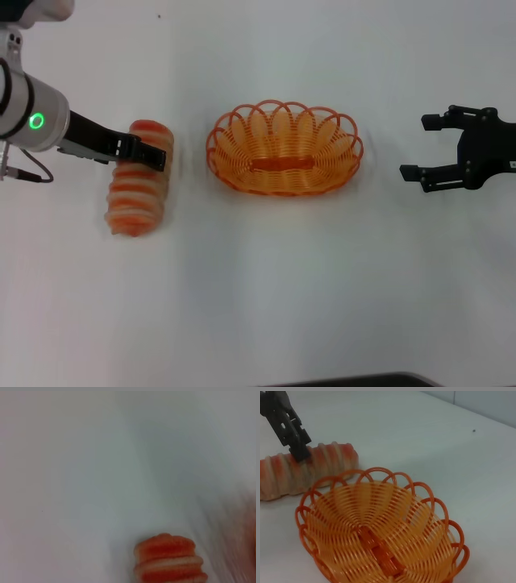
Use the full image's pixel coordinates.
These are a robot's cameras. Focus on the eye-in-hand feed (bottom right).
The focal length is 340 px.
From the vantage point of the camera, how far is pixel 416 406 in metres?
0.655

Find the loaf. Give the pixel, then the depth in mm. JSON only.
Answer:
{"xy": [279, 473], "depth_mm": 395}

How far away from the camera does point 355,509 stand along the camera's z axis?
350mm

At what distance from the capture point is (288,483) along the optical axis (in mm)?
398

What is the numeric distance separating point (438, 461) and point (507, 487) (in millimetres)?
101

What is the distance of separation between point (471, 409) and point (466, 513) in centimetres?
31.4

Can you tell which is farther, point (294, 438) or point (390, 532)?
point (294, 438)

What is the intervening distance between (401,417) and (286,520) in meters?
0.318

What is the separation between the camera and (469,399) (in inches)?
24.53

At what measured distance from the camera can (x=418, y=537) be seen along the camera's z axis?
0.322 m

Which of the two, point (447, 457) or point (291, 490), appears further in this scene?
point (447, 457)

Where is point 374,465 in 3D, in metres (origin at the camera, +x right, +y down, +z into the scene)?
(-0.018, -0.029, 0.468)

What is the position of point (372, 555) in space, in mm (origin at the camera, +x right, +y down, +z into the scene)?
(-14, 62, 313)

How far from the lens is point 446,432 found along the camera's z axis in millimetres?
549

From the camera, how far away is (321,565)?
26.6 cm

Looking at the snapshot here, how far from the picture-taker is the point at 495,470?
0.445 metres

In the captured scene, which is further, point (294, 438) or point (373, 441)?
point (373, 441)

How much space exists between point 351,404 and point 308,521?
0.410 meters
